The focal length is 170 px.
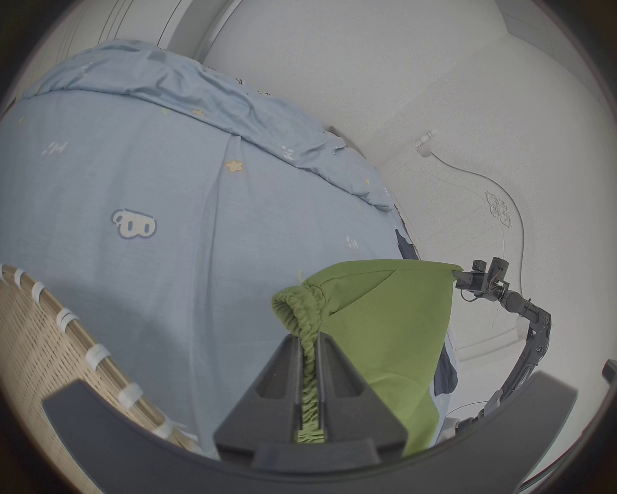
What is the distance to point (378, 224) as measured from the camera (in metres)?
0.62

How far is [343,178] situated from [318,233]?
0.31m

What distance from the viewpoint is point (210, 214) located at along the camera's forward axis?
19.2 centimetres

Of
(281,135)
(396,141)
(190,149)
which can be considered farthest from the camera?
(396,141)

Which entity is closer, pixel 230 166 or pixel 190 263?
pixel 190 263

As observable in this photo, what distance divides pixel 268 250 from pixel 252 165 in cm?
18.7

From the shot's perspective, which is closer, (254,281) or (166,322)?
(166,322)

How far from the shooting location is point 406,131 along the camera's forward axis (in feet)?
3.53

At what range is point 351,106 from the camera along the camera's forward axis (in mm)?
1122

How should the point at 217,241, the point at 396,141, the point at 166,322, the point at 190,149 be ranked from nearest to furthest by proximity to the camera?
the point at 166,322 → the point at 217,241 → the point at 190,149 → the point at 396,141

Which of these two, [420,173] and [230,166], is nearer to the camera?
[230,166]

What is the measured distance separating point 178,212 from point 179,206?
0.033 ft

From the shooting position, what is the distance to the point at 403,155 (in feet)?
3.47

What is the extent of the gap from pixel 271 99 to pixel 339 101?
40.08 inches

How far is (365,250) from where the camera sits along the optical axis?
0.43 m

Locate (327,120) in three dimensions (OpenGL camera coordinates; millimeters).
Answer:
(162, 1086, -1208)

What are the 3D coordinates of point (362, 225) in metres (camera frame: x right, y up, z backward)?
(0.168, 0.067, -0.501)

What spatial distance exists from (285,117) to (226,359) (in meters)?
0.57

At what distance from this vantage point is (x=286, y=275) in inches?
8.98

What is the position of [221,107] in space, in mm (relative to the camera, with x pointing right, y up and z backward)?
(-195, 314, -279)

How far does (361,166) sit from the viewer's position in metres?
0.65

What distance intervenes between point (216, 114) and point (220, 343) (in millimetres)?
426

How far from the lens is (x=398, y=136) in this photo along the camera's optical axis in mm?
1137
